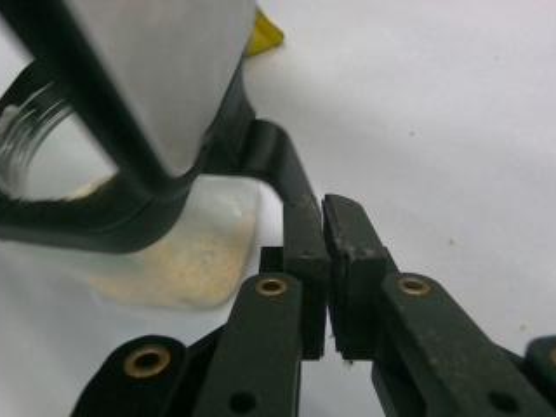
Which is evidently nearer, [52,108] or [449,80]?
[52,108]

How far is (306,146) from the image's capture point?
0.652ft

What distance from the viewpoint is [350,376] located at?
0.14 metres

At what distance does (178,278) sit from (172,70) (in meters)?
0.12

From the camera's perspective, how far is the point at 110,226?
0.09 meters

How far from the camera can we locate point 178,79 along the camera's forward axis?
0.231 feet

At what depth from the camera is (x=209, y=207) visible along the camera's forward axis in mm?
191

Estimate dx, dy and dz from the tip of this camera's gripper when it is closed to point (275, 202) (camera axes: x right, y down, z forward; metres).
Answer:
(-0.013, -0.009, 0.073)

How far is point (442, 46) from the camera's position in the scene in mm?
215

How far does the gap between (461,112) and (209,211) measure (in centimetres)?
13.7

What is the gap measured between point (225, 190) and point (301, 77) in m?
0.09

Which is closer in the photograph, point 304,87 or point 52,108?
point 52,108

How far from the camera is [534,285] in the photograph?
0.466 ft

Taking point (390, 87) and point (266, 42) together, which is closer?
point (390, 87)

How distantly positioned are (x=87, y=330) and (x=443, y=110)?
7.98 inches

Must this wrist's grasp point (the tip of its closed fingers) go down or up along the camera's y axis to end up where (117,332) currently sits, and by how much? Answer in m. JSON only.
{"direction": "down", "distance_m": 0.049}

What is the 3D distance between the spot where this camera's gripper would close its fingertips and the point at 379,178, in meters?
0.08

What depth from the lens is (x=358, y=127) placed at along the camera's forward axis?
198 millimetres

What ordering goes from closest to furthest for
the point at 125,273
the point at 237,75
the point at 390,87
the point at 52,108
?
the point at 237,75, the point at 52,108, the point at 125,273, the point at 390,87

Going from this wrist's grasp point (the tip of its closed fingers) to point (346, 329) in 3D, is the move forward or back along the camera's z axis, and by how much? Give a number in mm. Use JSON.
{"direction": "back", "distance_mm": 36}

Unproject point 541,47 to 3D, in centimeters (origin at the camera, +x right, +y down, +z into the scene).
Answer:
(14.3, -8.7, 19.9)

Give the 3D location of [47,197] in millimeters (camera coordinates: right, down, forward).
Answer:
(-131, -6, 218)

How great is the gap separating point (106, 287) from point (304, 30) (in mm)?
194

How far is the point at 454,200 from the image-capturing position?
0.546 ft

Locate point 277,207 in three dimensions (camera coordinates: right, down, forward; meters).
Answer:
(0.000, 0.000, 0.183)

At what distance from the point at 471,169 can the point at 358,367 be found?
10.3 cm

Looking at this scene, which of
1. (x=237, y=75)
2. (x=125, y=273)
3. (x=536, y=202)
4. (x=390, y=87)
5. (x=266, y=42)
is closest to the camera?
(x=237, y=75)
